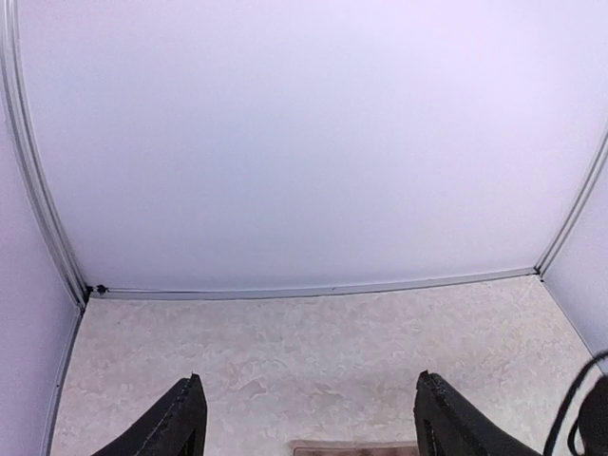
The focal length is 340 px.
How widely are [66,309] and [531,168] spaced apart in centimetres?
103.9

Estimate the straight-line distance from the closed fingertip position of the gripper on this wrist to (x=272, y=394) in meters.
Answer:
0.449

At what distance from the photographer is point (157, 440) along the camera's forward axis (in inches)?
2.45

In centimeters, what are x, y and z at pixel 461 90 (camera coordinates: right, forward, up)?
(26.2, 49.0, 23.1)

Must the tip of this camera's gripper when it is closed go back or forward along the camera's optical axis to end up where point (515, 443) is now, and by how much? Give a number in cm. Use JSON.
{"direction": "back", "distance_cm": 4.2}

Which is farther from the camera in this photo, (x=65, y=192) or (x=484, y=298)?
(x=484, y=298)

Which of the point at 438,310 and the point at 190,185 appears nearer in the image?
the point at 190,185

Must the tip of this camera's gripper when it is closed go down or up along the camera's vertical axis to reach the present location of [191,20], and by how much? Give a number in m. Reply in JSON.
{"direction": "up", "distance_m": 0.329}

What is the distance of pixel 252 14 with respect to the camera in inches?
15.06

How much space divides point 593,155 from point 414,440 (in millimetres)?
784

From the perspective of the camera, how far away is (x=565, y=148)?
592 mm

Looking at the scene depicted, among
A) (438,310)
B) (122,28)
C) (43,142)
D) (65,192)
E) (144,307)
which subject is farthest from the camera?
(438,310)

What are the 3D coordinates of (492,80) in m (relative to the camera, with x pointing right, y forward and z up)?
(0.326, 0.482, 0.257)

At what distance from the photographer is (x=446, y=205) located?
0.635 metres

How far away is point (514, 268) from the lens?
2.657 ft

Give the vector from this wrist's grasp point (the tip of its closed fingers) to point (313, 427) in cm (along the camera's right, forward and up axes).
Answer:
(1.2, 35.4, -25.0)

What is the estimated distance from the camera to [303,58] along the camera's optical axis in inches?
16.96

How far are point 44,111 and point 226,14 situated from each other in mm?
324

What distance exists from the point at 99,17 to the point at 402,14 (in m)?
0.431

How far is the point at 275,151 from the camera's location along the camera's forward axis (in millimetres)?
513

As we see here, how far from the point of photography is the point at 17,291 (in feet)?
1.326

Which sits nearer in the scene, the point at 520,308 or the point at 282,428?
the point at 282,428

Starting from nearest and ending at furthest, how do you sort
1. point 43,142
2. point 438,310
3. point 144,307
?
point 43,142
point 144,307
point 438,310

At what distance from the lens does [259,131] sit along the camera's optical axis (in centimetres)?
49.0

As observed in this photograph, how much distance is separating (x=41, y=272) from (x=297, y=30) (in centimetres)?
60.2

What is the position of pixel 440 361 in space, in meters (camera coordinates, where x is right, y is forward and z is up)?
(0.253, 0.560, -0.248)

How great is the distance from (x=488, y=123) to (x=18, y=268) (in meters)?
0.862
